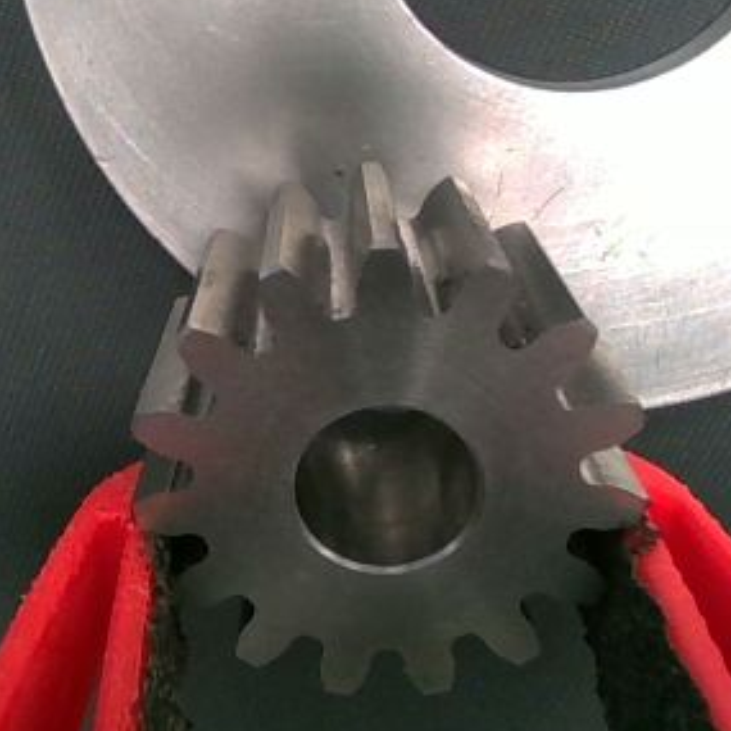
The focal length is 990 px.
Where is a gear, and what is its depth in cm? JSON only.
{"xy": [357, 365], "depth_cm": 7.7}
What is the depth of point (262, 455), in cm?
8.0
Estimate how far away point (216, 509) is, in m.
0.081
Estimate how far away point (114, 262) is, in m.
0.136
